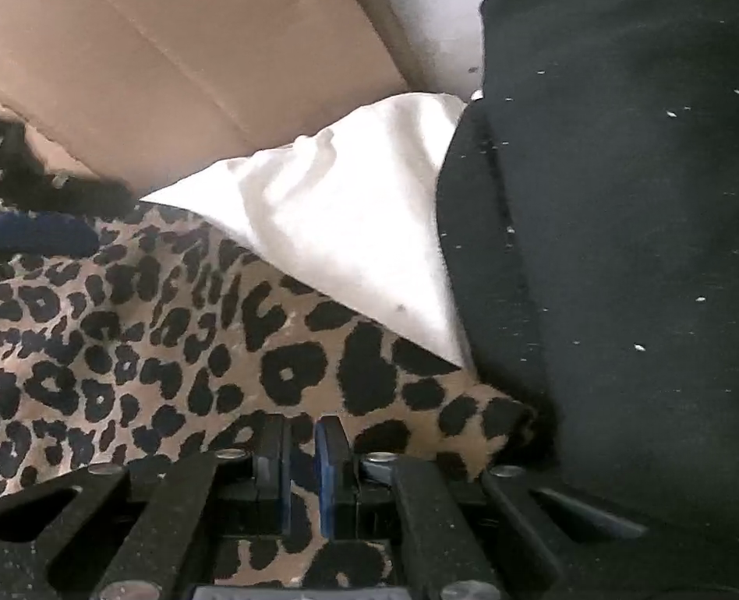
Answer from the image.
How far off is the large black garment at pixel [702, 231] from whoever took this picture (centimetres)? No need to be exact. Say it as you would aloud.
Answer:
seventeen centimetres
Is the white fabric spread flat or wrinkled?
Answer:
Somewhat wrinkled
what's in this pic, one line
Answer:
A robot gripper over leopard-print, white and black fabrics, with some brown cardboard behind them.
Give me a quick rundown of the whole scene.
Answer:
A black gripper points at a leopard-print cloth, with a piece of white fabric lying across its far edge. Black fabric dotted with pale specks fills the right side, and a brown cardboard piece sits at the upper left. Part of something dark blue shows at the left edge.
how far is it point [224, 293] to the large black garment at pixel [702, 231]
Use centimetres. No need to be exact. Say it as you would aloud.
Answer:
twenty centimetres
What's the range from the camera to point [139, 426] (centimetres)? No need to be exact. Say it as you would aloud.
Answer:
twenty-five centimetres
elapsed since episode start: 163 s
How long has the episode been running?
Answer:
It has been running for 163 s.
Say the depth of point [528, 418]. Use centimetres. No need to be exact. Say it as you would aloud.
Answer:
eighteen centimetres
